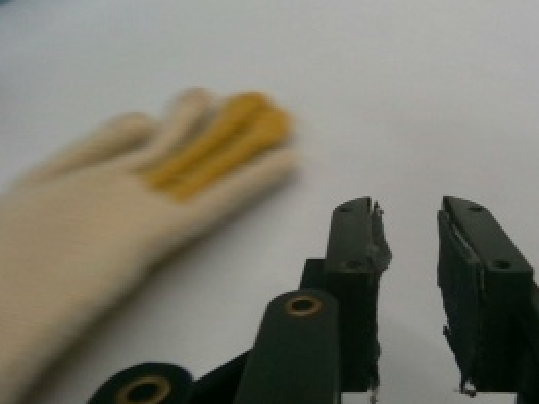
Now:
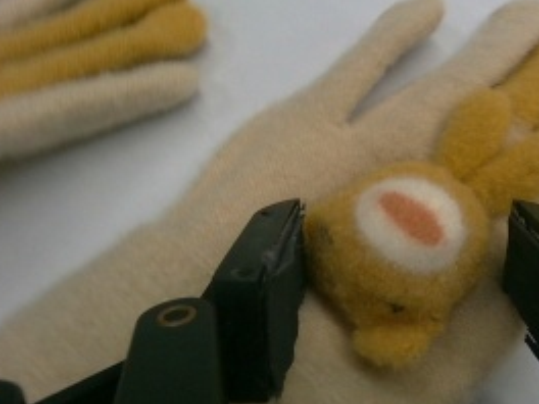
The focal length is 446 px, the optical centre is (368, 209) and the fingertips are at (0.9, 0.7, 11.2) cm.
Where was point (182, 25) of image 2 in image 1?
[276, 123]
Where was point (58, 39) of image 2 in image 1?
[203, 153]
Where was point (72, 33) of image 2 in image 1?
[210, 147]
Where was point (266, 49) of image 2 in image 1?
[334, 125]
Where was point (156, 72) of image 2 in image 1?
[273, 157]
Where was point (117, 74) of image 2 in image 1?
[251, 164]
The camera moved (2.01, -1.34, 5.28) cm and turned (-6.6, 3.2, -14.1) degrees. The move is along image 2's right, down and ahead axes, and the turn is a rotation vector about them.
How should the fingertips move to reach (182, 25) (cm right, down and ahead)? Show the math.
Same point in image 1: (276, 123)
Lens distortion: small
Corrected for the turn = (276, 123) rotated by (6.6, -3.2, 14.1) degrees = (278, 43)
Disparity in x = 278 − 182 = 96 px
Pixels from centre = 278 − 368 = -90 px
Depth = (focal length × move right − pixels from centre × move ahead) ÷ disparity = (446 × 2.01 − (-90) × 5.28) ÷ 96 = (896.46 − (-475.2)) ÷ 96 = 1371.66 ÷ 96 = 14.3 cm
Right of the camera = (x − centre x) × depth ÷ focal length = (182 − 368) × 14.3 ÷ 446 = -6.0 cm
Down from the camera = (y − centre y) × depth ÷ focal length = (25 − 209) × 14.3 ÷ 446 = -5.9 cm
From the fingertips = (right, down, depth) − fingertips = (-6.0, -5.9, 14.3) − (0.9, 0.7, 11.2) = (-6.9, -6.6, 3.1) cm
Between the fingers? no
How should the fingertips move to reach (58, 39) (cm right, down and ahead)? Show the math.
Same point in image 1: (203, 153)
Lens distortion: small
Corrected for the turn = (203, 153) rotated by (6.6, -3.2, 14.1) degrees = (196, 54)
Disparity in x = 196 − 58 = 138 px
Pixels from centre = 196 − 368 = -172 px
Depth = (focal length × move right − pixels from centre × move ahead) ÷ disparity = (446 × 2.01 − (-172) × 5.28) ÷ 138 = (896.46 − (-908.16)) ÷ 138 = 1804.62 ÷ 138 = 13.1 cm
Right of the camera ≈ -9.3 cm
Down from the camera ≈ -5.0 cm
From the fingertips = (right, down, depth) − fingertips = (-9.3, -5.0, 13.1) − (0.9, 0.7, 11.2) = (-10.2, -5.7, 1.9) cm
Between the fingers? no
